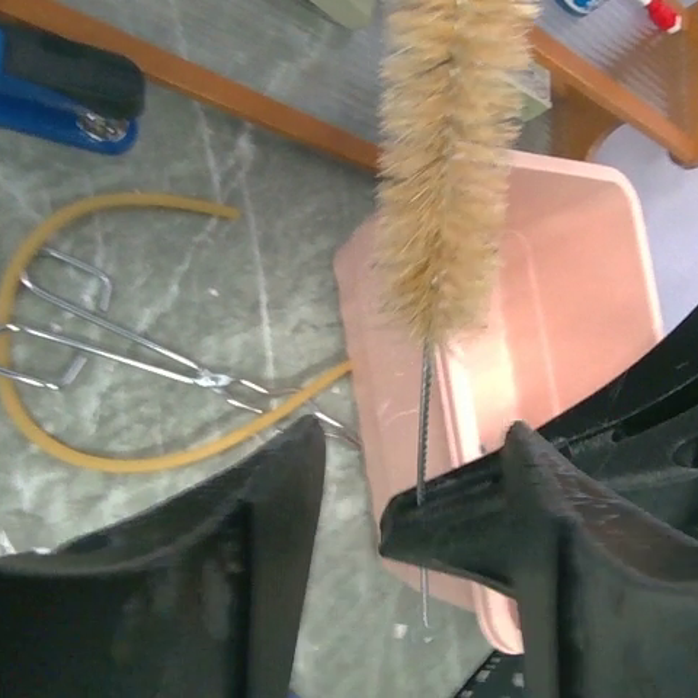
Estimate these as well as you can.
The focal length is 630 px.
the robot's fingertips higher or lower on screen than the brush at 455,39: lower
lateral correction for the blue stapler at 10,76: left
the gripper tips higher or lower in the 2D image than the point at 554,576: higher
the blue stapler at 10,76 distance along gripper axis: 0.217 metres
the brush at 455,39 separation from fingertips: 0.083 metres
